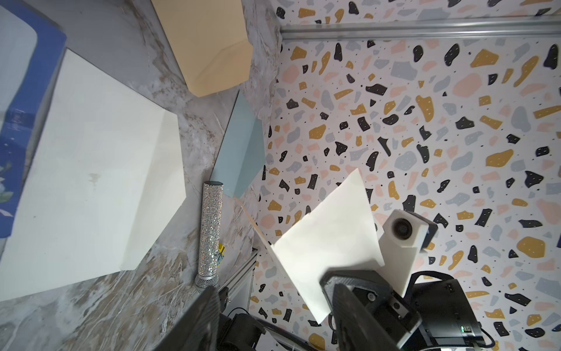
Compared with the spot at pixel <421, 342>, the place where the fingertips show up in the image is higher.
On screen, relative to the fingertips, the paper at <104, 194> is higher.
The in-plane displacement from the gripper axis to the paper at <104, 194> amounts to 204 mm to the left and 28 mm down.
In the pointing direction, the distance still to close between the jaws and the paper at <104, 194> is 139 mm.
